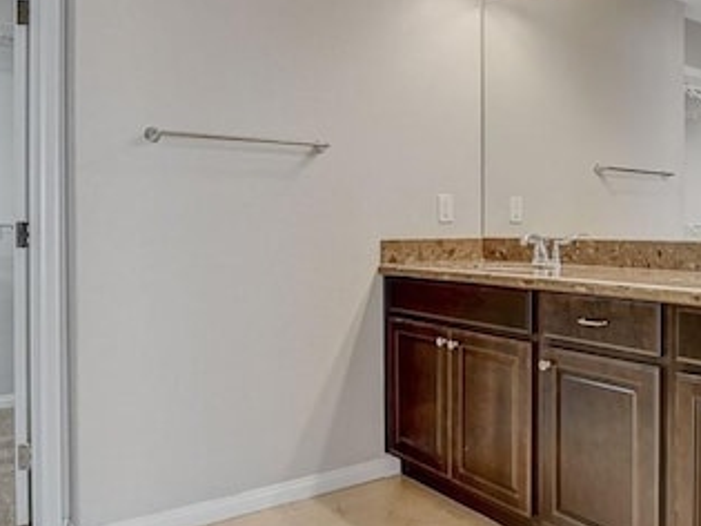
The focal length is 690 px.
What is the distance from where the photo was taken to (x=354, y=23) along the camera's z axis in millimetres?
2638

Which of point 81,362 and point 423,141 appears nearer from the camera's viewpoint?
point 81,362

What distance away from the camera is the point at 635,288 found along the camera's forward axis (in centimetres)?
169

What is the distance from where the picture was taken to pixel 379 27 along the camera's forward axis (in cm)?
269

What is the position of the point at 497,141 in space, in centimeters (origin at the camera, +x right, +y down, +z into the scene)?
(64, -53, 293)

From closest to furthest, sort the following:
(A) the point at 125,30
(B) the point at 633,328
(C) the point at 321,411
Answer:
(B) the point at 633,328
(A) the point at 125,30
(C) the point at 321,411

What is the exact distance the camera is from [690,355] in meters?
1.59

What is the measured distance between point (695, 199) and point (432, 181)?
3.41 feet

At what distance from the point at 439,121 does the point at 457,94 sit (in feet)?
0.50

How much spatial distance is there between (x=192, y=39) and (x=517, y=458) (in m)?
1.71

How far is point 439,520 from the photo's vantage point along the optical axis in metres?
2.38

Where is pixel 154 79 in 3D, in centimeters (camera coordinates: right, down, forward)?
(-61, -59, 229)

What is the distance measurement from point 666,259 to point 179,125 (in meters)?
1.72

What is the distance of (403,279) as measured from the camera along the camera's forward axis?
266 cm

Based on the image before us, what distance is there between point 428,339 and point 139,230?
105cm

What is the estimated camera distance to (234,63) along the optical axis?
2415mm

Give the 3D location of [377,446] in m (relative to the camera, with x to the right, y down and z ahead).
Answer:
(0.12, 0.72, 2.80)

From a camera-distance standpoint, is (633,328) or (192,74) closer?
(633,328)

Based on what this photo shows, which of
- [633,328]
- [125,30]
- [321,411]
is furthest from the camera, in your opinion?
[321,411]

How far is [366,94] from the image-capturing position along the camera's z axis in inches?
105

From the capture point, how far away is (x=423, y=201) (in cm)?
283

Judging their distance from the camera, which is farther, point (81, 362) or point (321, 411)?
point (321, 411)

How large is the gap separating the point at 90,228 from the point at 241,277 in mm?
506
